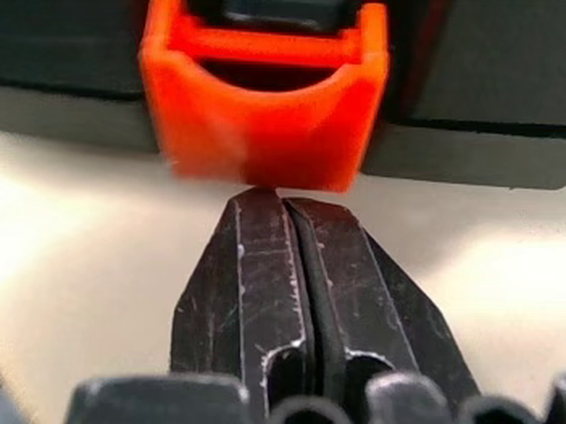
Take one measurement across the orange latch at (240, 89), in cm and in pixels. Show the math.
Actual size ≈ 2.8 cm
Endpoints: (142, 83), (381, 99)
Size in the image = √((381 - 142)² + (99 - 83)²) = 240 px
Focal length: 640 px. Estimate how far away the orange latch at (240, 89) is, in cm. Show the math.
Depth = focal length · actual size / size in the image = 640 · 2.8 / 240 = 7.5 cm
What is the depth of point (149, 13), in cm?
7.8
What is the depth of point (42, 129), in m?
0.110
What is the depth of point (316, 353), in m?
0.066
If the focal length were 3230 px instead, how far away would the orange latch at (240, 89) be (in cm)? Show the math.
Depth = focal length · actual size / size in the image = 3230 · 2.8 / 240 = 37.7 cm
